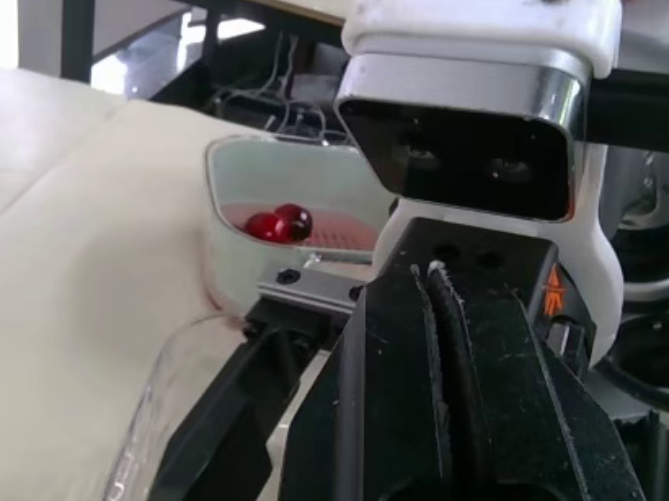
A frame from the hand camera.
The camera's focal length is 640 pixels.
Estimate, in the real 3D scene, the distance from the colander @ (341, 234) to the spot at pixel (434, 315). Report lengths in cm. 41.7 cm
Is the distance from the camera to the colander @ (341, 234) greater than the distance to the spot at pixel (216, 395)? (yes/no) yes
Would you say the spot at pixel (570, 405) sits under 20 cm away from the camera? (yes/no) yes
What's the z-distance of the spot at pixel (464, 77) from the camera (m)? 0.103 m
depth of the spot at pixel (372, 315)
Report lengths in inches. 3.1 in
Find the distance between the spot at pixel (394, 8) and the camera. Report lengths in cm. 11.0 cm
